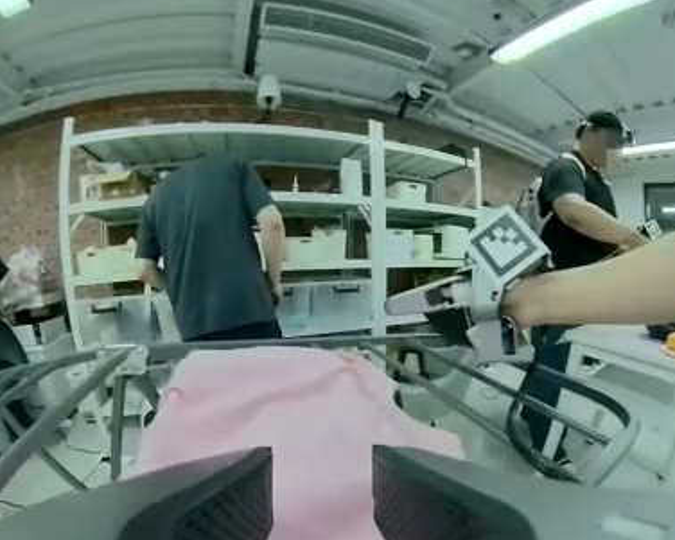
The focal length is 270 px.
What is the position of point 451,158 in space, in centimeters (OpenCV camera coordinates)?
(90.9, -91.3, 208.3)

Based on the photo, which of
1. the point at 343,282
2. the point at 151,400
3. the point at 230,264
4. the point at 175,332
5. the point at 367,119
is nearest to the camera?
the point at 151,400

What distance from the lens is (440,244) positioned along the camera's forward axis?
2.19 metres

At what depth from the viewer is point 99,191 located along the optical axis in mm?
1217

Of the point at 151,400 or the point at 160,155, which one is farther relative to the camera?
the point at 160,155

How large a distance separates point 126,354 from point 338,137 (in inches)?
68.63

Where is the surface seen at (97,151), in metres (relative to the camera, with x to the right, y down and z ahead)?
(-1.530, -0.841, 1.379)

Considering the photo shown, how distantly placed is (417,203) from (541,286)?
1.83 m

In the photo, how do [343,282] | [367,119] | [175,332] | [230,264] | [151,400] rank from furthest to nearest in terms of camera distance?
[367,119]
[343,282]
[175,332]
[230,264]
[151,400]

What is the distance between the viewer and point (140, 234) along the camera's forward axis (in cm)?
98.4

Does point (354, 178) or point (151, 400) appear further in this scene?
point (354, 178)

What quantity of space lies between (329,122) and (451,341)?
2.49m

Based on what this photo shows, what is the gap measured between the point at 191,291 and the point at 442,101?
269.1 cm

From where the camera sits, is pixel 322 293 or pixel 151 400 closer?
pixel 151 400

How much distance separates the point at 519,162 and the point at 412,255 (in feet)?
9.07

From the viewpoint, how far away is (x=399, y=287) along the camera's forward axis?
2579mm

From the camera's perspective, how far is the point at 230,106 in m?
2.08

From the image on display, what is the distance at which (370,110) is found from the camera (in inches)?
98.89

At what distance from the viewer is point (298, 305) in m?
1.64

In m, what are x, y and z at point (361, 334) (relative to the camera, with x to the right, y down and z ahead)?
(0.171, 0.447, 1.837)

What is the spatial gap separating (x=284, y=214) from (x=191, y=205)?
4.200 feet

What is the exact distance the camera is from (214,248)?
36.42 inches

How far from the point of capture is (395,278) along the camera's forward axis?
8.412 ft
